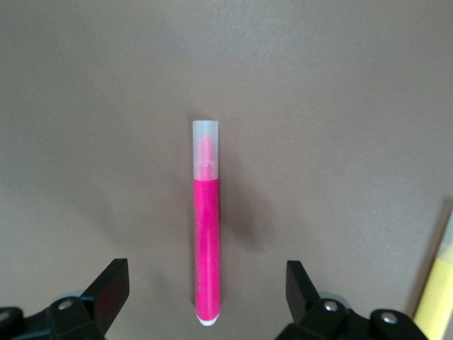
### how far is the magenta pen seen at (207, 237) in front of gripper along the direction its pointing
about 1 centimeter

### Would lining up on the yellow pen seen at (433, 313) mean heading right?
yes

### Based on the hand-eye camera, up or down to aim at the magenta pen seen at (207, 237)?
up

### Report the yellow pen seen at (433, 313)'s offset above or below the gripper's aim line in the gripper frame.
3 centimeters down

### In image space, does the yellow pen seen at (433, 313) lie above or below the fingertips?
below

